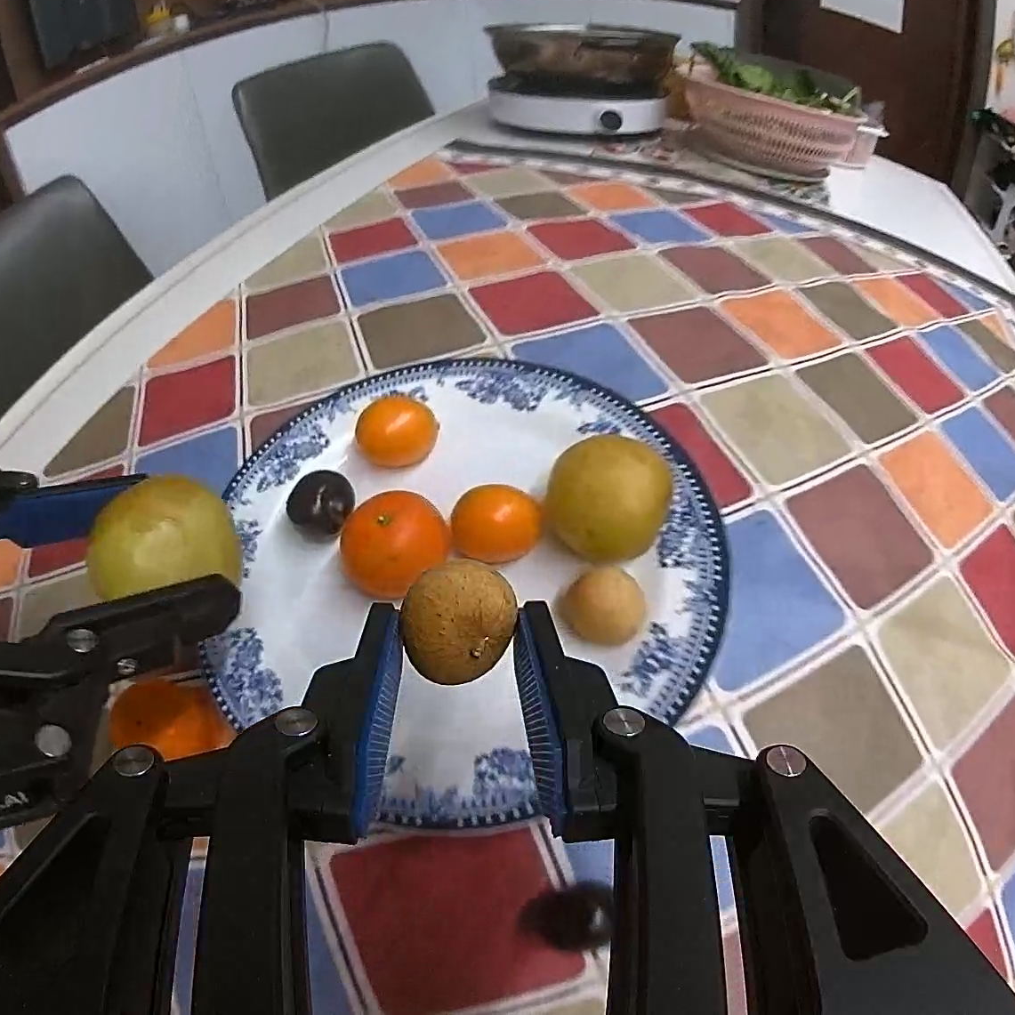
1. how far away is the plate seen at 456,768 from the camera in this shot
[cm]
Somewhere near 16cm.
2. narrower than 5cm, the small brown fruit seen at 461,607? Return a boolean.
True
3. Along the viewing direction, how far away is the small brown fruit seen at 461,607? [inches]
Somewhere near 4in.
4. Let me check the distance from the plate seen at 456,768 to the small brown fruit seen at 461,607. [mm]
Somewhere around 83mm.
